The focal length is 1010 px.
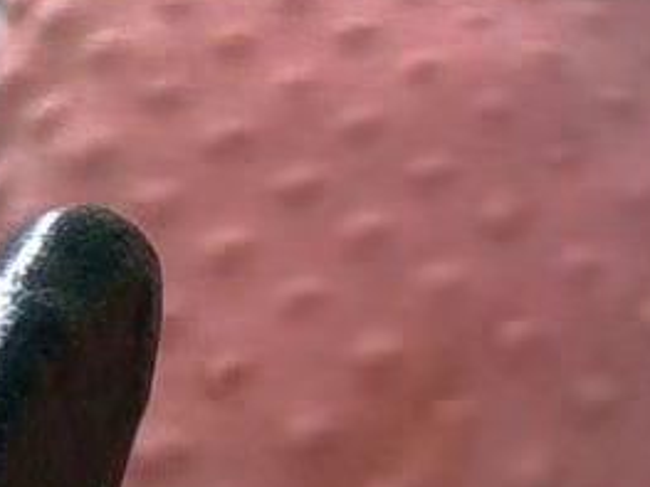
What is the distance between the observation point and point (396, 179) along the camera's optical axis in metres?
0.21

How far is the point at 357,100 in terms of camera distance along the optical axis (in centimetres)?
22.4

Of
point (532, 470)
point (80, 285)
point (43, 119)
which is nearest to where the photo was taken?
point (80, 285)

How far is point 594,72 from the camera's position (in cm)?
22.9

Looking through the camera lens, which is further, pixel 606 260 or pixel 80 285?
pixel 606 260

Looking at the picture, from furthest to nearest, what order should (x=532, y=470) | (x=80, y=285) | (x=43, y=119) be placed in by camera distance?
1. (x=43, y=119)
2. (x=532, y=470)
3. (x=80, y=285)

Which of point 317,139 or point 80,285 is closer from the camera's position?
point 80,285

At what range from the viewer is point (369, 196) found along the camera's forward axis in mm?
212

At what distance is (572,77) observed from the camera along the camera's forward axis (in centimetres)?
22.8

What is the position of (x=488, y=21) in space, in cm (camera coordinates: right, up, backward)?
(3.9, 5.3, -23.8)

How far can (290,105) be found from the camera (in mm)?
225

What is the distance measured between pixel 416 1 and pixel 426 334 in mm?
89

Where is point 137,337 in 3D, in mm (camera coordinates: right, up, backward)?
(-17, -9, -97)

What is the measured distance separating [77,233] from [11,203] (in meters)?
0.14

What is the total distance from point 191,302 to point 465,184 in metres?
0.06

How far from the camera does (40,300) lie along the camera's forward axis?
8.1 cm

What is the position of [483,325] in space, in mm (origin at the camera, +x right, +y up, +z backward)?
(32, -16, -198)

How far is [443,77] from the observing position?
0.23 meters

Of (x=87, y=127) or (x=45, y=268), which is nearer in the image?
(x=45, y=268)

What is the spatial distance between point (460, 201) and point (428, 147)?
0.01 metres

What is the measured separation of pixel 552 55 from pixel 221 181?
83mm

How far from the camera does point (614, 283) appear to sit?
0.20 metres

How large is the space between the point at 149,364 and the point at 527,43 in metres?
0.16
